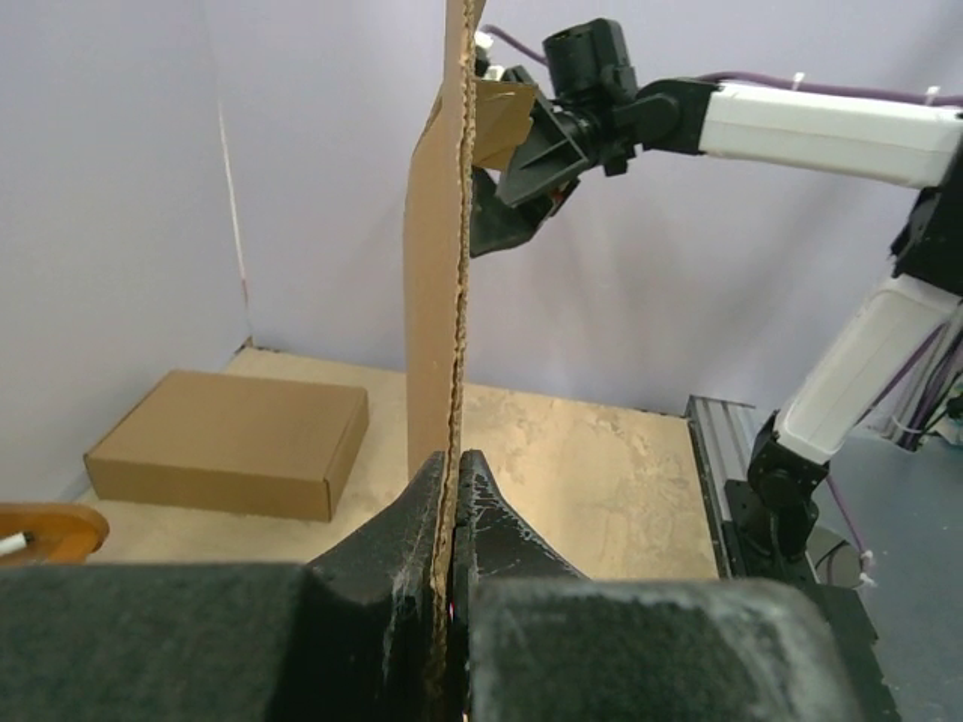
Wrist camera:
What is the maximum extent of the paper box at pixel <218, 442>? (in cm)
Based on the photo, the length of the paper box at pixel <218, 442> is estimated at 27.0 cm.
